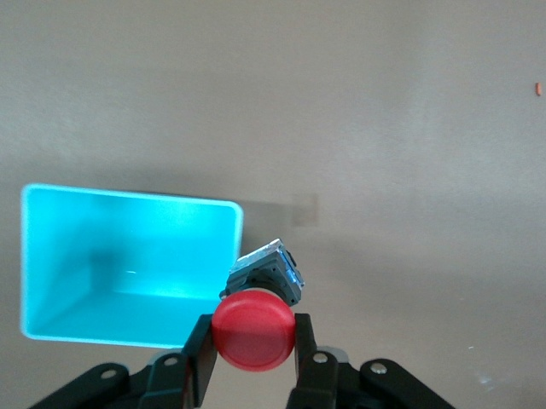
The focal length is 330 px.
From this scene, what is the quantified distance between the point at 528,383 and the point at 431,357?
102 mm

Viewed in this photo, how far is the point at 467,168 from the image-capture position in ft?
0.96

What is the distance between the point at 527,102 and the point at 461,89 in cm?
6.1

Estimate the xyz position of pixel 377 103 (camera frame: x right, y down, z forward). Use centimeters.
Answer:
(8.7, -9.0, 28.2)

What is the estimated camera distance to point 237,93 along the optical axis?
278 mm

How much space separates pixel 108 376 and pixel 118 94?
0.784ft

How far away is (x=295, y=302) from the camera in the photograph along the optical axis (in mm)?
175

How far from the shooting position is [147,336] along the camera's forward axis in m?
0.24

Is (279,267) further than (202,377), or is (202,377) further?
(279,267)

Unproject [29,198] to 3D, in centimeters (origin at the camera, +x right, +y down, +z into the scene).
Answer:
(-16.0, -0.7, 21.3)

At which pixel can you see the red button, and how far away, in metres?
[253, 331], 0.138 metres

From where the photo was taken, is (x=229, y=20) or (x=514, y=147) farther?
(x=514, y=147)

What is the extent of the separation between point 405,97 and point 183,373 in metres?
0.27

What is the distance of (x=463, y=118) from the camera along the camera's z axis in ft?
0.94

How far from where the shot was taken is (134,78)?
273mm

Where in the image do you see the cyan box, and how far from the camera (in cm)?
[52,255], 24.0 cm

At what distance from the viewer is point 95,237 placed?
28.6 cm

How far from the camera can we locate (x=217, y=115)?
11.01 inches
